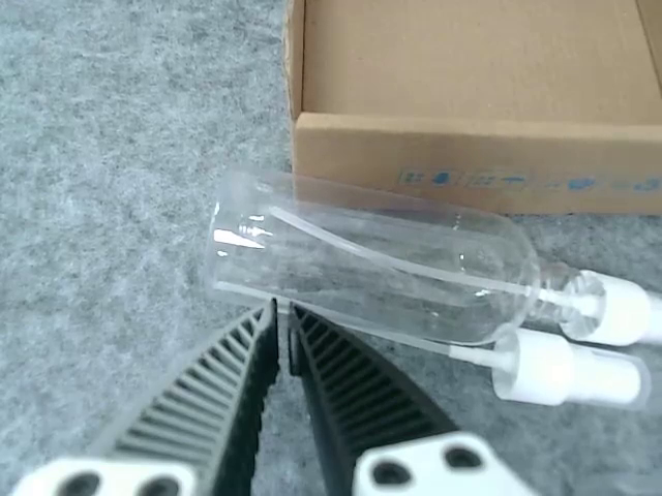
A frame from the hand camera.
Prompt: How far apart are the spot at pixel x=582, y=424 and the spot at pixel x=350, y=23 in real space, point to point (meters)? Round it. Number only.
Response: 0.18

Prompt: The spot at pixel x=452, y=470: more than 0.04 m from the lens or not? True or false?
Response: True.

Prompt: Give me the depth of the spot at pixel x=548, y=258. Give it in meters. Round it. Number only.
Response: 0.17

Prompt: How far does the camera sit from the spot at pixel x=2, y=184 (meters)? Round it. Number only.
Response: 0.17

